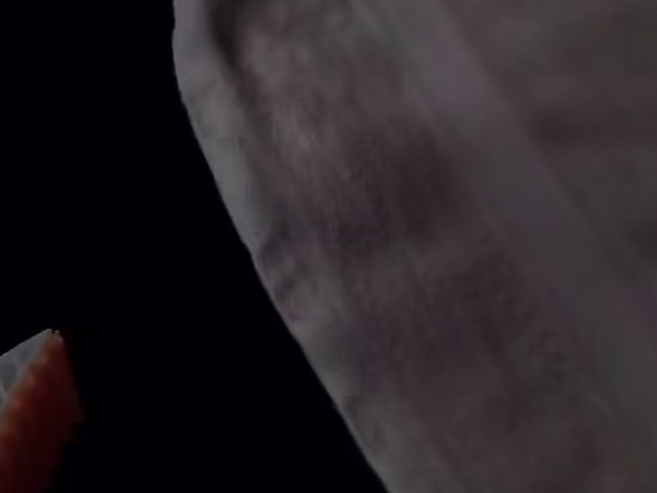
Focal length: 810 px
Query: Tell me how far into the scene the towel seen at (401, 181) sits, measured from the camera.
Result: 23.3 cm.
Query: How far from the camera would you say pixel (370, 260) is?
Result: 22.3 cm.
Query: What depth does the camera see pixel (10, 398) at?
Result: 10.3 cm.
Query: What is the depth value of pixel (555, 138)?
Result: 24.4 cm.
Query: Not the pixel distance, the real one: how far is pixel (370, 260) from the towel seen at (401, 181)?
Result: 2.6 cm.
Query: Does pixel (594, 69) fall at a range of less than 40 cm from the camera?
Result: Yes.
